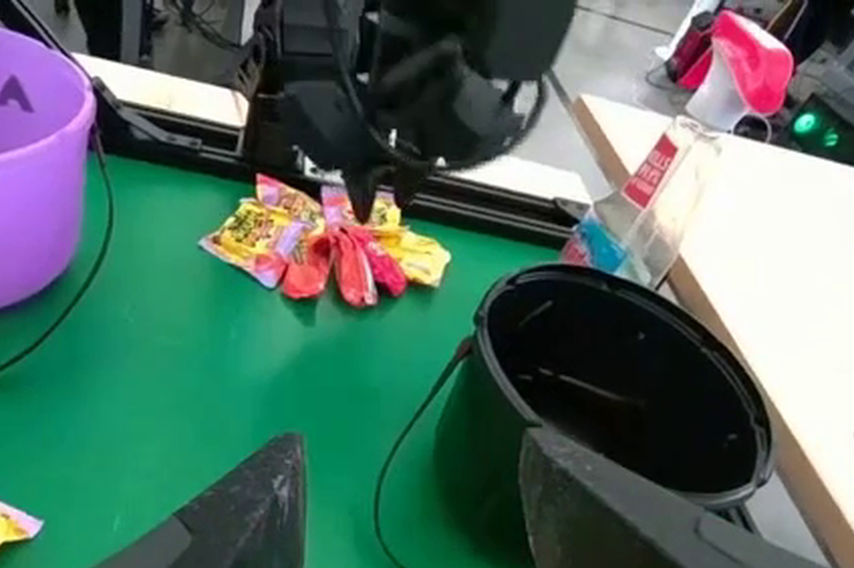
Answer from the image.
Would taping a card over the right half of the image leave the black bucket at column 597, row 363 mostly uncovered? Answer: No.
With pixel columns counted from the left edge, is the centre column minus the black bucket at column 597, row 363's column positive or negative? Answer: Negative.
